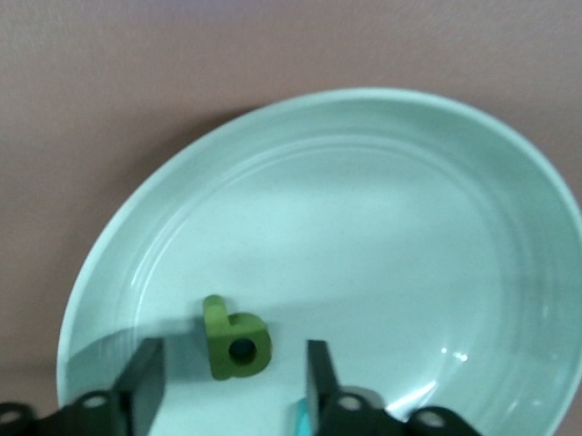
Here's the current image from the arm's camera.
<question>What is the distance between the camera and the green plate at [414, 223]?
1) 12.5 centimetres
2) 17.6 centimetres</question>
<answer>2)</answer>
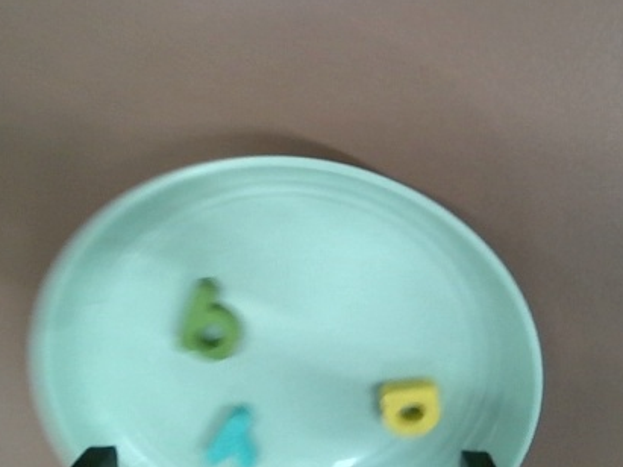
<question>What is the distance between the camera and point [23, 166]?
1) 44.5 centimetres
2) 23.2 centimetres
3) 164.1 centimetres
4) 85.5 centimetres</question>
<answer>2)</answer>
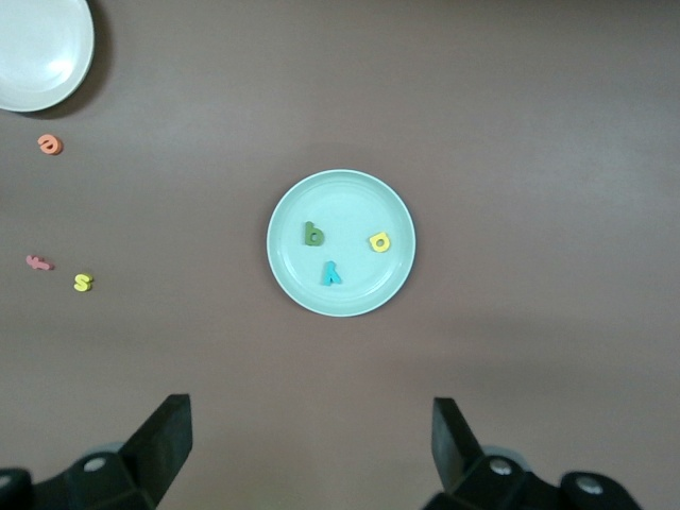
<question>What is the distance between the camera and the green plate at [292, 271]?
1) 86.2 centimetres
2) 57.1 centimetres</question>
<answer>2)</answer>
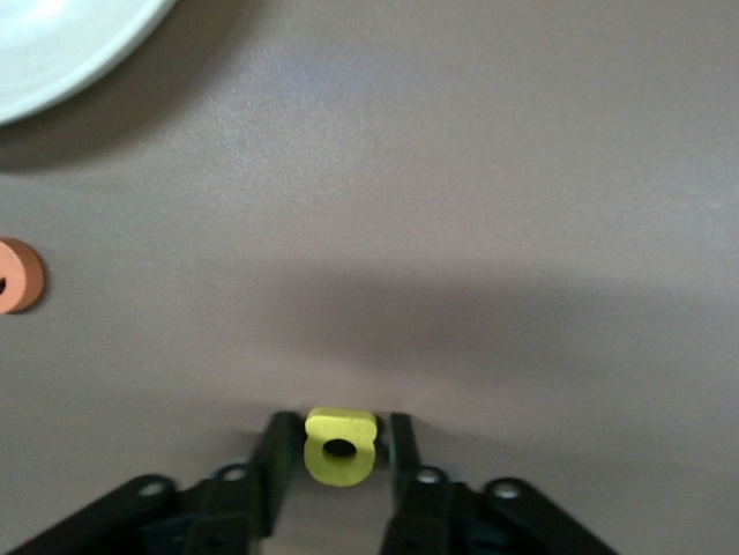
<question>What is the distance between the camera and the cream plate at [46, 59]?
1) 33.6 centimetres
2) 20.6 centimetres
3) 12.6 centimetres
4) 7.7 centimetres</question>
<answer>3)</answer>
